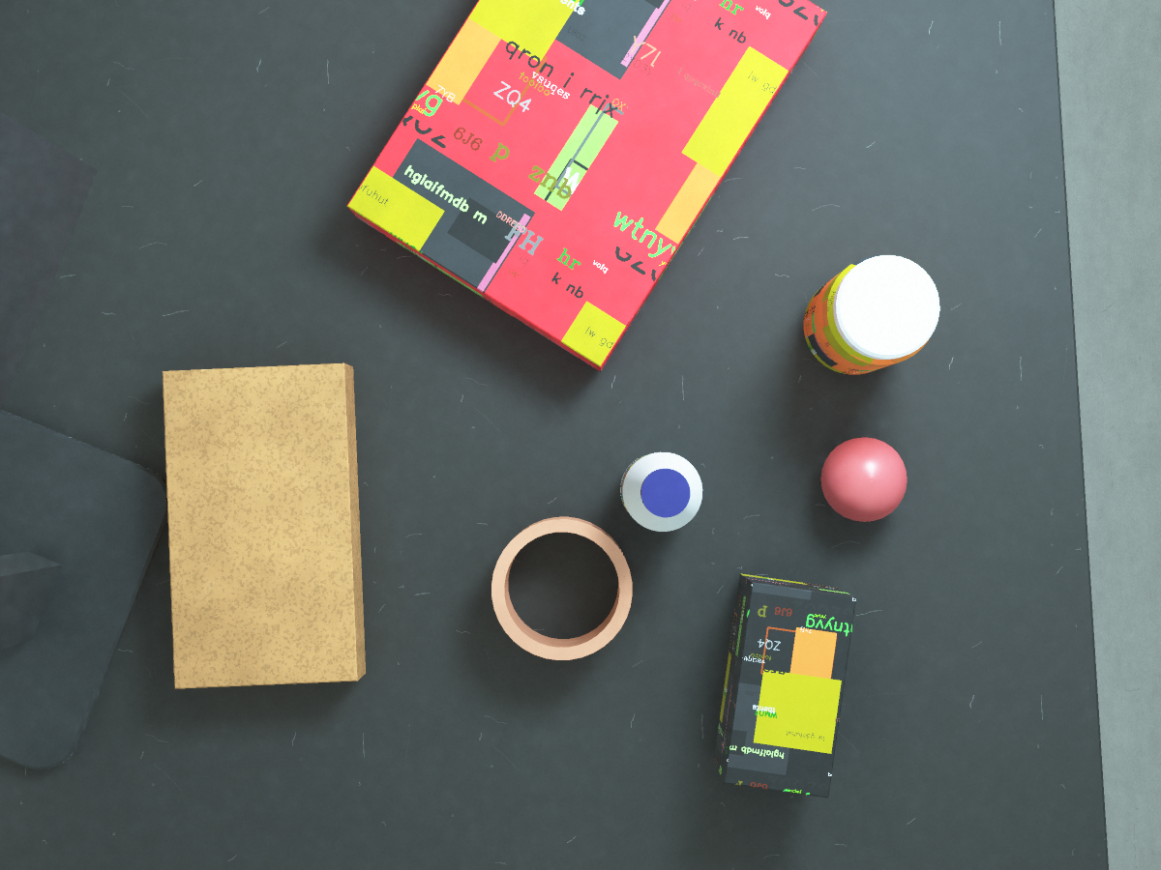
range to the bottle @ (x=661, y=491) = 0.924 metres
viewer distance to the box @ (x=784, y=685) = 0.965 metres
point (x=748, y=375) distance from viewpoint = 1.047 metres
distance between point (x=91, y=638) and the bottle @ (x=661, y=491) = 0.413 metres
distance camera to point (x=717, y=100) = 0.998 metres
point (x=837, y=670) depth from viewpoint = 0.965 metres
